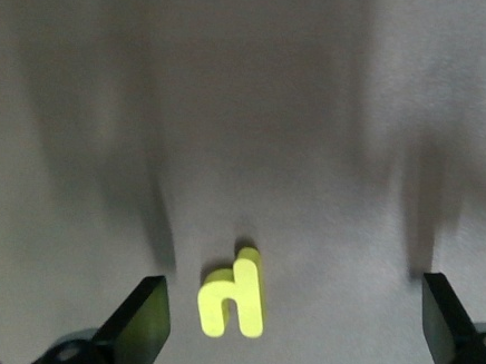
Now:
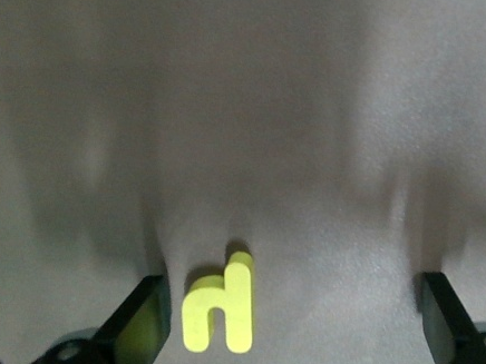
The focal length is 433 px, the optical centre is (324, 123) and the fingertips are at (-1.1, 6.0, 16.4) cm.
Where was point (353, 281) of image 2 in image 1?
[354, 272]
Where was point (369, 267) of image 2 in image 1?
[368, 259]
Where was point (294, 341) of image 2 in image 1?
[303, 325]
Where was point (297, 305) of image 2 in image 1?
[303, 294]
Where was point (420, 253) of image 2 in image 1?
[417, 240]
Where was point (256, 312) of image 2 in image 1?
[266, 300]
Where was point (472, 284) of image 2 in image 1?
[467, 272]
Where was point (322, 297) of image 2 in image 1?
[326, 287]
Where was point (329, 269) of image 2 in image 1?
[331, 262]
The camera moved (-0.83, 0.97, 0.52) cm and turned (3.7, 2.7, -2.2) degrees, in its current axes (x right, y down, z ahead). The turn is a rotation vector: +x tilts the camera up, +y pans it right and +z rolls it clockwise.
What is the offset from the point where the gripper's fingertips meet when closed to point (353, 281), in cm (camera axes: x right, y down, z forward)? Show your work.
Match in image 1: (354, 272)
Lens distortion: small
With the camera's turn undone = (354, 272) rotated by (-3.7, -2.7, 2.2) degrees = (328, 304)
Disparity in x = 328 - 353 = -25 px
Pixels from centre = 328 - 324 = 4 px
Depth = (focal length · move right - pixels from centre · move ahead) / disparity = (433 · (-0.83) - 4 · 0.52) / (-25) = (-359.39 - 2.08) / (-25) = -361.47 / (-25) = 14.5 cm
Right of the camera = (x - centre x) · depth / focal length = (353 - 324) · 14.5 / 433 = 1.0 cm
Down from the camera = (y - centre y) · depth / focal length = (281 - 123) · 14.5 / 433 = 5.3 cm
From the fingertips = (right, down, depth) - fingertips = (1.0, 5.3, 14.5) - (-1.1, 6.0, 16.4) = (2.1, -0.7, -1.9) cm
If I closed now, would that point be between the fingertips? maybe
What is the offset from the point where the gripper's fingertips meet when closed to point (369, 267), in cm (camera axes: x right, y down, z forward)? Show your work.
Match in image 1: (368, 259)
Lens distortion: small
With the camera's turn undone = (368, 259) rotated by (-3.7, -2.7, 2.2) degrees = (342, 291)
Disparity in x = 342 - 369 = -27 px
Pixels from centre = 342 - 324 = 18 px
Depth = (focal length · move right - pixels from centre · move ahead) / disparity = (433 · (-0.83) - 18 · 0.52) / (-27) = (-359.39 - 9.36) / (-27) = -368.75 / (-27) = 13.7 cm
Right of the camera = (x - centre x) · depth / focal length = (369 - 324) · 13.7 / 433 = 1.4 cm
Down from the camera = (y - centre y) · depth / focal length = (267 - 123) · 13.7 / 433 = 4.6 cm
From the fingertips = (right, down, depth) - fingertips = (1.4, 4.6, 13.7) - (-1.1, 6.0, 16.4) = (2.5, -1.4, -2.7) cm
If I closed now, would that point be between the fingertips? maybe
